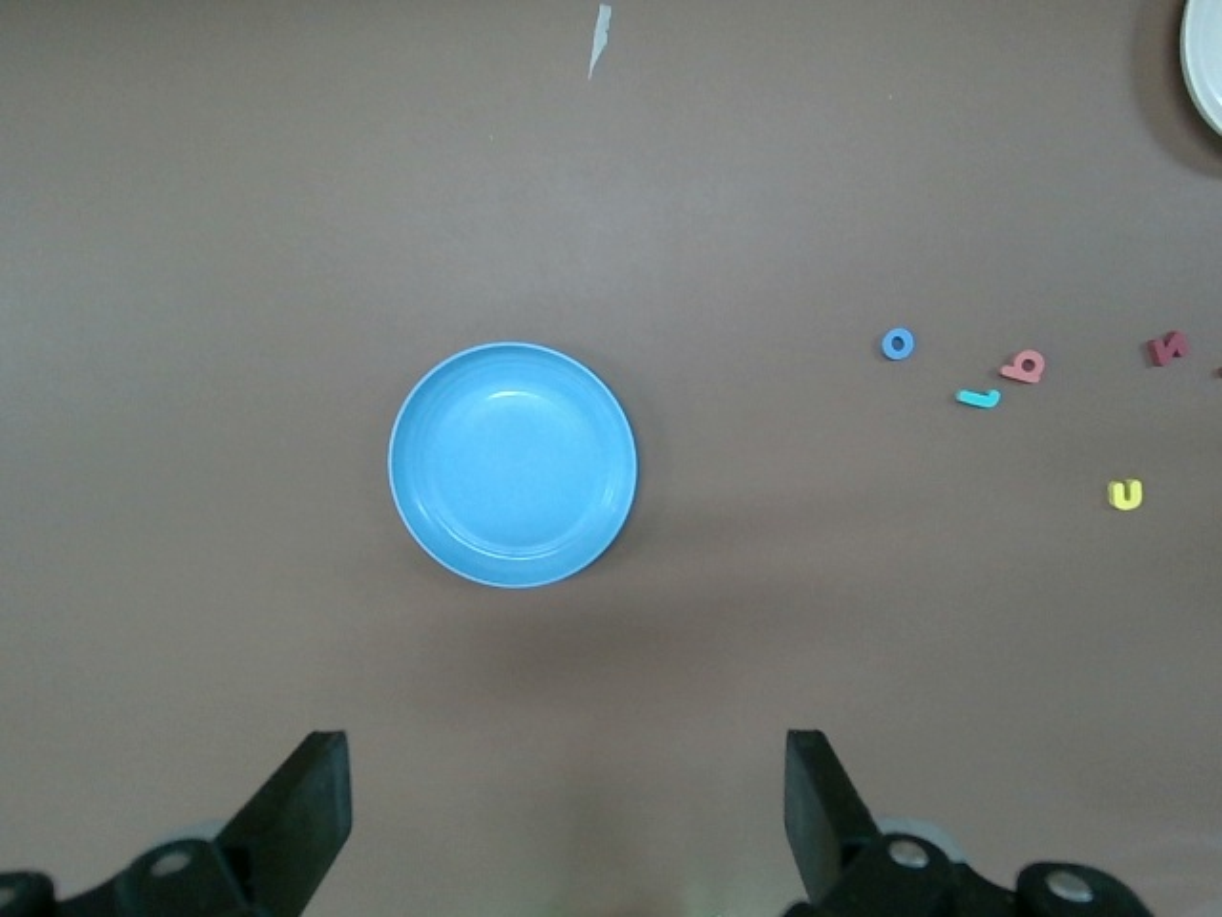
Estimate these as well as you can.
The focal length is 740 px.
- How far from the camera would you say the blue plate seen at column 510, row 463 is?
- 60.5 cm or so.
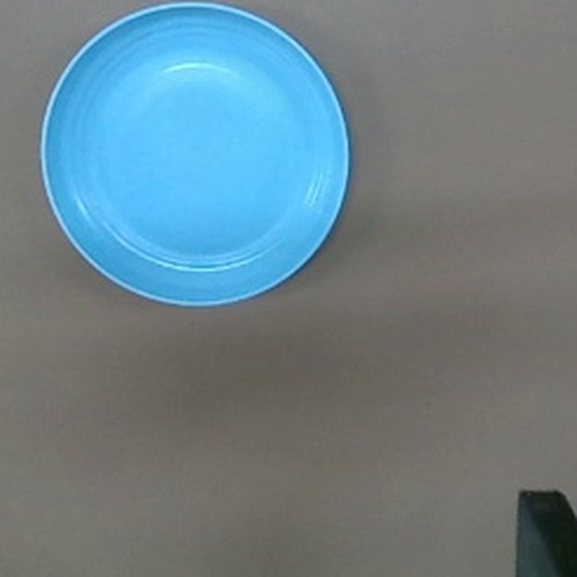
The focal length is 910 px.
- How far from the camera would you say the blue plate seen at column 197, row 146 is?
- 59.8 cm or so.
